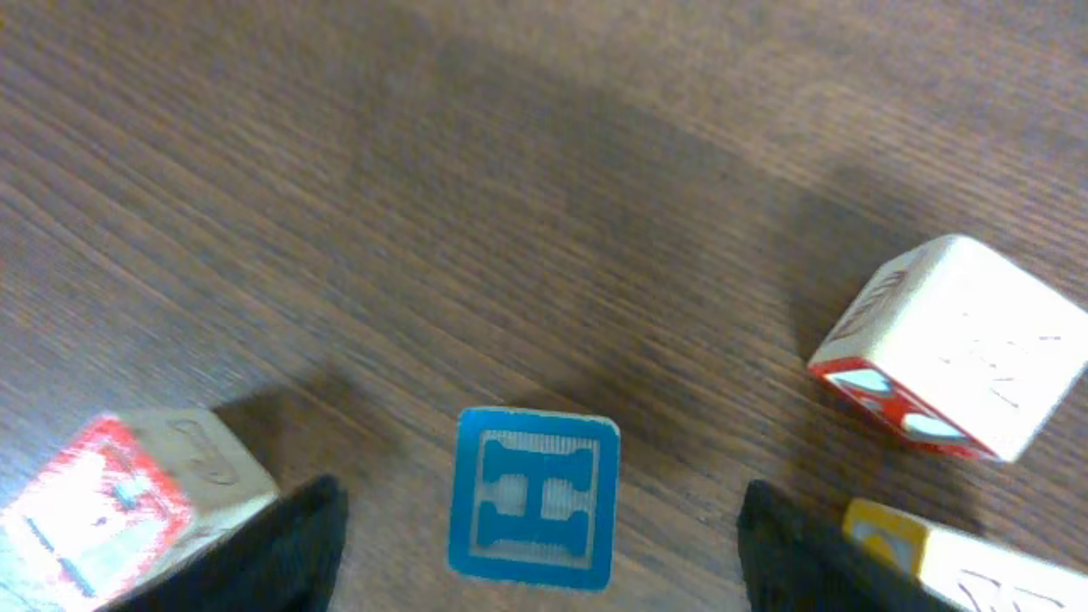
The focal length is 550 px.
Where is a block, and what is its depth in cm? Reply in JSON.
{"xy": [538, 458], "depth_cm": 10.0}
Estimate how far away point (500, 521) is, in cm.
9.9
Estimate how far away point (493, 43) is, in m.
0.15
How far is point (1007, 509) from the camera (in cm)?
12.1
